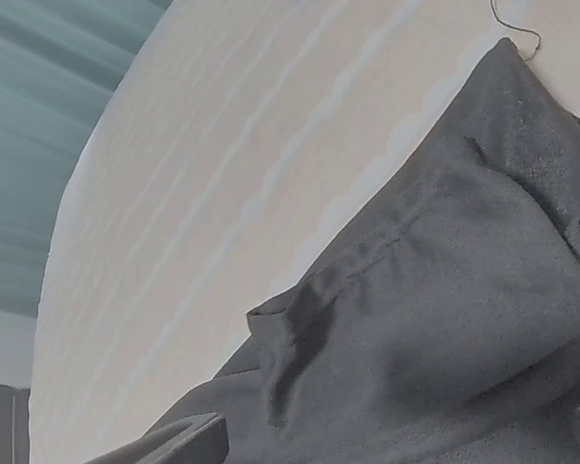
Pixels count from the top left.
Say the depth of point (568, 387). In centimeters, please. 8.7 cm
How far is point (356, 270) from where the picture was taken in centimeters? 16.9 cm
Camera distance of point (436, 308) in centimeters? 12.7 cm
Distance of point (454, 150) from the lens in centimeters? 13.9 cm
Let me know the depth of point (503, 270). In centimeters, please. 10.9 cm
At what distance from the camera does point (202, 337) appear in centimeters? 28.4 cm
